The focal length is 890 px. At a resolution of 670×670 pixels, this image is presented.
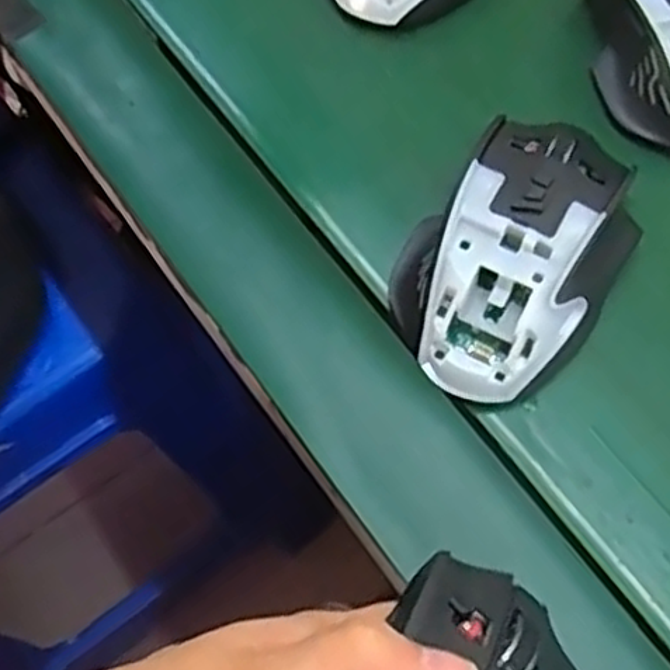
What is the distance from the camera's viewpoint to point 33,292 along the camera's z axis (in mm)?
564

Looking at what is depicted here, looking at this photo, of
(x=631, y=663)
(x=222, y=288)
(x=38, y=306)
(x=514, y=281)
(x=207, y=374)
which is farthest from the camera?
(x=207, y=374)

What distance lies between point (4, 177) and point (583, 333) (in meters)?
0.416

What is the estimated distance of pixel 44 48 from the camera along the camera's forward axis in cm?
38.9

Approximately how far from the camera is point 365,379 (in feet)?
1.051

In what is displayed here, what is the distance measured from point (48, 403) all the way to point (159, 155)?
0.248 metres

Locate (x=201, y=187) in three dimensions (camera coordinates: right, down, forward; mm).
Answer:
(-53, -60, 362)

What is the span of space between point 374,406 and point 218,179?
4.63 inches

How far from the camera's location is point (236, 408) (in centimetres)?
63.1

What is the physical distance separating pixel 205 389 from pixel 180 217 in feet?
0.917

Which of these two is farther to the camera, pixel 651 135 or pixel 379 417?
pixel 651 135

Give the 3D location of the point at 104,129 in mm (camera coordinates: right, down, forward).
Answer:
(-94, -84, 368)

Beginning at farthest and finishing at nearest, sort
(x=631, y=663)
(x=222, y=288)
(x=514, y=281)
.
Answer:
1. (x=222, y=288)
2. (x=514, y=281)
3. (x=631, y=663)

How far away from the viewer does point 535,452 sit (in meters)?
0.316

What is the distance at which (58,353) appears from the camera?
56.0 centimetres

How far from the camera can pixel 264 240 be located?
35.1cm

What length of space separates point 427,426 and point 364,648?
117 mm

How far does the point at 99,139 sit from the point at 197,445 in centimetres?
30.4

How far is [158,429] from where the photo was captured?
0.623 m

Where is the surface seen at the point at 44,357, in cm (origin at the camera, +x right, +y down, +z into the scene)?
(-17.4, 1.3, 55.5)

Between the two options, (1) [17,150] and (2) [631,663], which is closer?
(2) [631,663]

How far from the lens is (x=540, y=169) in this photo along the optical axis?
31.6 cm
